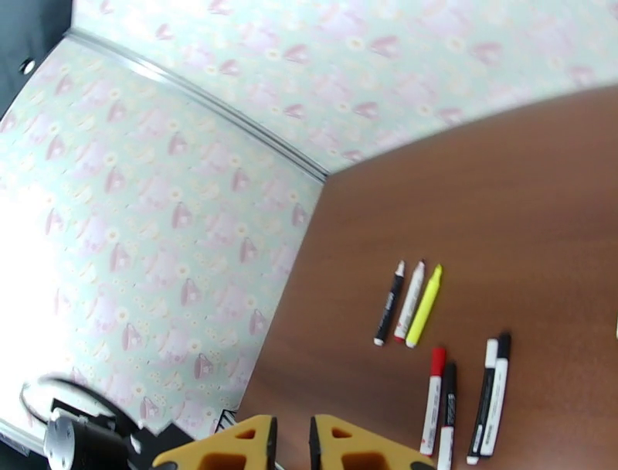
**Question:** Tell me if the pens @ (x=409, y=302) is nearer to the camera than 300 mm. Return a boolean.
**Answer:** false

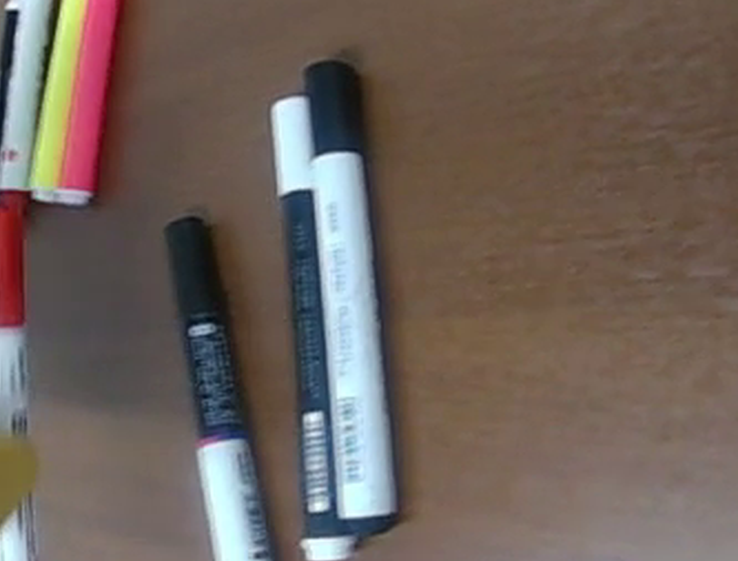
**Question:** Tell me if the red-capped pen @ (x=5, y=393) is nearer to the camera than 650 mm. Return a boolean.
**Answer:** true

